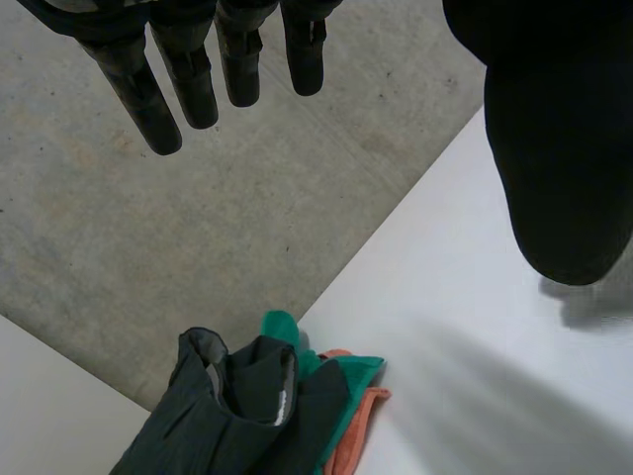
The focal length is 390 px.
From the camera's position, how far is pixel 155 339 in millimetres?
645

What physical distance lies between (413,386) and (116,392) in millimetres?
512

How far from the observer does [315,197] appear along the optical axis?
26.49 inches

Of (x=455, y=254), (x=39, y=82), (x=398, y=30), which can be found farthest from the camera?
(x=398, y=30)

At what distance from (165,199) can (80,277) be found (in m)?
0.181

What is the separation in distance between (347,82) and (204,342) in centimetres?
47.7

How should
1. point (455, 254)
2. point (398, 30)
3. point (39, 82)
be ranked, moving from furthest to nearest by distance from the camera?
point (398, 30)
point (39, 82)
point (455, 254)

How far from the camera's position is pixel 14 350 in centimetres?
55.0

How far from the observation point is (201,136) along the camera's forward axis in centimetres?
62.1

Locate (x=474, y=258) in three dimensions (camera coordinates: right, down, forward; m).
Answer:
(0.162, 0.019, 0.400)

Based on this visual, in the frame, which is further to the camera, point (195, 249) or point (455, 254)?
point (195, 249)

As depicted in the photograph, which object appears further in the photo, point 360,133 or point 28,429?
point 360,133

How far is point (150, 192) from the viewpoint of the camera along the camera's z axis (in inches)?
24.22

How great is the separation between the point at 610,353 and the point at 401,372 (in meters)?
0.175

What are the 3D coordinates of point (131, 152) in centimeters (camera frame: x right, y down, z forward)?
(-29.1, -13.7, 60.2)

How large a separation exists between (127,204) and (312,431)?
1.522 feet

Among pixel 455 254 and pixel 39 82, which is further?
pixel 39 82

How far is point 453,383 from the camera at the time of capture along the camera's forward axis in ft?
1.016

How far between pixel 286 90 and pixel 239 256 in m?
0.288

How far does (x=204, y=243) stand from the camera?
25.28 inches

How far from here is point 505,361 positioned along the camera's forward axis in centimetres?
28.6

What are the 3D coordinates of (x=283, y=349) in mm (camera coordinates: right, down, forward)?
(-34, 108, 385)

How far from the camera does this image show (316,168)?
2.189 ft
